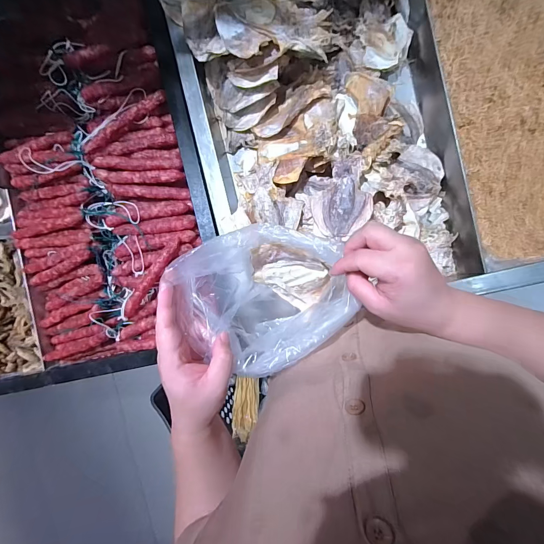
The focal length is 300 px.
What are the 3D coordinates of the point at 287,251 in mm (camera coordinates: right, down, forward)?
(20, -23, 358)

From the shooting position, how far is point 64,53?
0.591 m

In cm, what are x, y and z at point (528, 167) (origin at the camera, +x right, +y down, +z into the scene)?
(39.9, -16.1, 44.7)

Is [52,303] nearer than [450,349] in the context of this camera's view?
No

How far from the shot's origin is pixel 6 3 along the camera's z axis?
0.652m

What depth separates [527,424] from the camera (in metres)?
0.179

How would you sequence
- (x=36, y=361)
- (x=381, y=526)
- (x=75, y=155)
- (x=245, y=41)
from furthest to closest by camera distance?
(x=36, y=361) > (x=75, y=155) > (x=245, y=41) > (x=381, y=526)

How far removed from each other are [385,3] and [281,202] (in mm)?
352

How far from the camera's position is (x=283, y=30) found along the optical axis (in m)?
0.443

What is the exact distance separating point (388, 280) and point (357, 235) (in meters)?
0.053

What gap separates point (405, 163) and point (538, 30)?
0.251 meters

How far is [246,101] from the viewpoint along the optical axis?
0.518 metres

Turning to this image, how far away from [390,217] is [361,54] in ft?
0.915

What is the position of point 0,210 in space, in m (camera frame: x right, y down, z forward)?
(-0.577, -0.130, 0.690)

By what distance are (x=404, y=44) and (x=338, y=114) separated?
0.153 metres

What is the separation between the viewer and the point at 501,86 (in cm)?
44.5

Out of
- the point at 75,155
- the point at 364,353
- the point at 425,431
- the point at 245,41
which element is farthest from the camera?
the point at 75,155

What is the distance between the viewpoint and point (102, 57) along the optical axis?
58.4 cm

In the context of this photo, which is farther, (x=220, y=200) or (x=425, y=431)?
(x=220, y=200)

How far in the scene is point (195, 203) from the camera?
0.543 metres

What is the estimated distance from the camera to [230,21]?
0.444 m

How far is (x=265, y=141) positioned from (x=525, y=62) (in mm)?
408

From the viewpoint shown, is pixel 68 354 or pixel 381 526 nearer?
pixel 381 526
